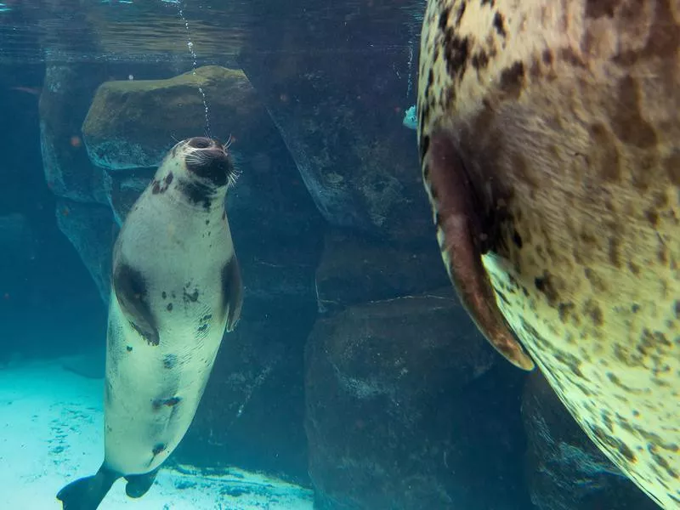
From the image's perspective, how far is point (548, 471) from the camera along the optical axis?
623 centimetres

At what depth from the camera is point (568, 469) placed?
599 centimetres

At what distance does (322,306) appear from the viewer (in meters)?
9.20

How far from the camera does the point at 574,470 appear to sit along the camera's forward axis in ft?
19.5

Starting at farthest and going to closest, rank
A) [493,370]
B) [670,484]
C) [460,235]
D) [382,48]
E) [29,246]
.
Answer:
[29,246] > [382,48] > [493,370] > [670,484] > [460,235]

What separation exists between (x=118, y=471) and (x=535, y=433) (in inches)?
226

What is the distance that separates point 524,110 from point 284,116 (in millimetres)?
8685

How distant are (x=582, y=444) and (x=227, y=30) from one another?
11.7 meters

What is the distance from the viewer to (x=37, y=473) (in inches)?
361

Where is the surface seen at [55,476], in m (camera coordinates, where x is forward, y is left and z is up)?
(9.17, 5.09, -3.96)

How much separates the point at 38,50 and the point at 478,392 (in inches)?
641

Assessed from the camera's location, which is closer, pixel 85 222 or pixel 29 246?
pixel 85 222

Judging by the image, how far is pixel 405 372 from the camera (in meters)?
7.79

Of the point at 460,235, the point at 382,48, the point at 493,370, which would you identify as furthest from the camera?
the point at 382,48

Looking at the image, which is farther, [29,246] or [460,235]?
[29,246]

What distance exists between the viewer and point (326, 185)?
9.16 metres

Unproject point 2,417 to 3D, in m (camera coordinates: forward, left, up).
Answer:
(11.34, 7.48, -3.60)

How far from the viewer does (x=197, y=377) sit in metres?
6.56

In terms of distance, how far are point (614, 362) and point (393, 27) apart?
11.2m

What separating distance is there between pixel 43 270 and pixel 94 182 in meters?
5.77

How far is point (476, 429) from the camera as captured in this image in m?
7.76

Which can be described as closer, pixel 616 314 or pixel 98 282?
pixel 616 314

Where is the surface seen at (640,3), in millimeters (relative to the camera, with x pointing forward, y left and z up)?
(729, -427, 357)
